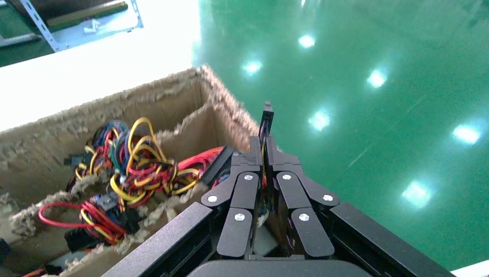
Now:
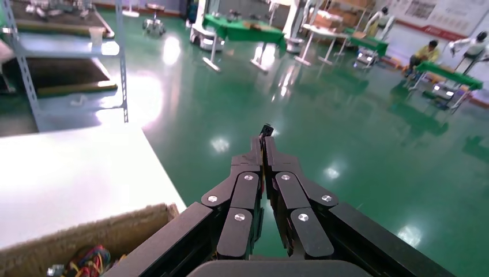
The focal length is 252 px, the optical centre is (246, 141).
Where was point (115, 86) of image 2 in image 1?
[124, 4]
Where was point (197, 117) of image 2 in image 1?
[222, 31]
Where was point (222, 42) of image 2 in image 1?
out of view
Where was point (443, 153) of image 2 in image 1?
out of view
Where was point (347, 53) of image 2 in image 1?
out of view
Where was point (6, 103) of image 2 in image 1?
[30, 49]
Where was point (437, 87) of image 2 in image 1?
out of view
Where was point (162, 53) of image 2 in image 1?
out of view
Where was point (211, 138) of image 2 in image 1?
[241, 51]
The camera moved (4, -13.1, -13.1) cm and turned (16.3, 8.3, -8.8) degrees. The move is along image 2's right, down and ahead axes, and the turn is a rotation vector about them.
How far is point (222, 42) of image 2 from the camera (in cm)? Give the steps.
Match in image 1: out of view, so can't triangulate
Depth by eye ≈ 444.4 cm
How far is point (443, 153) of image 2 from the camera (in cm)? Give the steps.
Match in image 1: out of view, so can't triangulate
Depth by eye ≈ 324.9 cm
